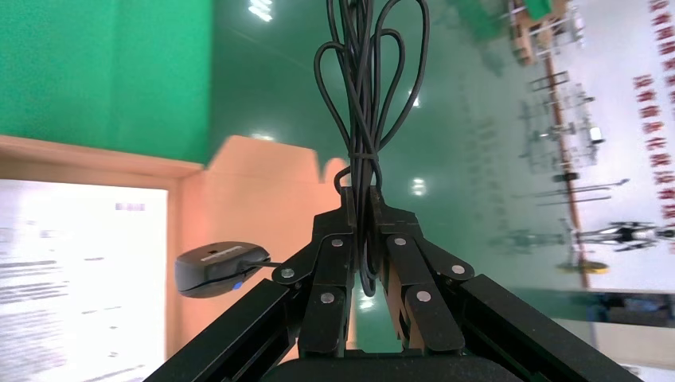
### From where this photo was taken, how far away is point 118,204?
36.1 centimetres

### Let me know the depth of point 29,172.
31.1 centimetres

### What's the z-distance of point 90,161 from the camera?
33.0 centimetres

### Work out how far point 211,85 is from the camera's viewpoint.
47.6 centimetres

### Point 246,338 closer than 5 centimetres to the lens? (Y/N)
N

